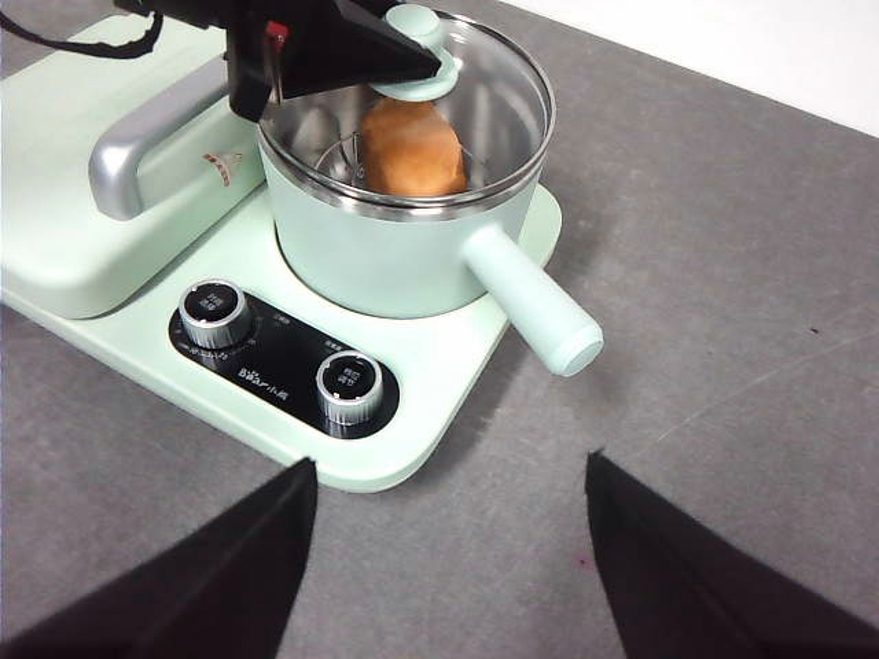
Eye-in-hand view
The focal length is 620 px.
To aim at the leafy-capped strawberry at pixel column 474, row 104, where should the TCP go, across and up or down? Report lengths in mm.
not in view

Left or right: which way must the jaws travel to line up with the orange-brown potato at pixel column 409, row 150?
left

